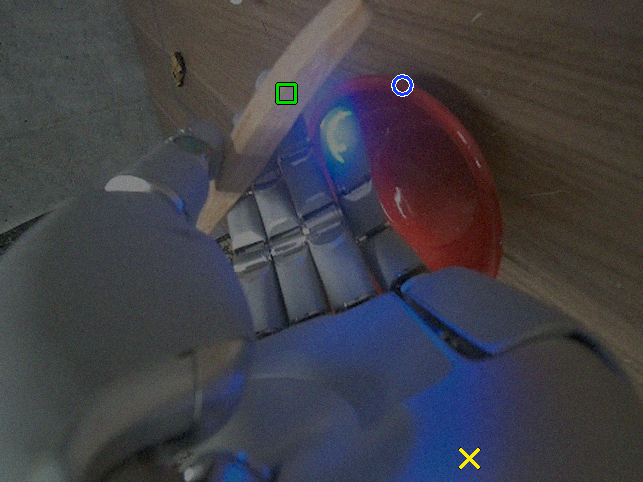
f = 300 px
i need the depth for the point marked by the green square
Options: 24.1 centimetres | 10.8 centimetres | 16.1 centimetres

10.8 centimetres

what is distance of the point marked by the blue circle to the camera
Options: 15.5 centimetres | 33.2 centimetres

15.5 centimetres

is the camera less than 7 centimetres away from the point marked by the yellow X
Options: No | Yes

Yes

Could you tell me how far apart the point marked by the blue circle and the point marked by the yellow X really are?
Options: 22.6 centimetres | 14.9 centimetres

14.9 centimetres

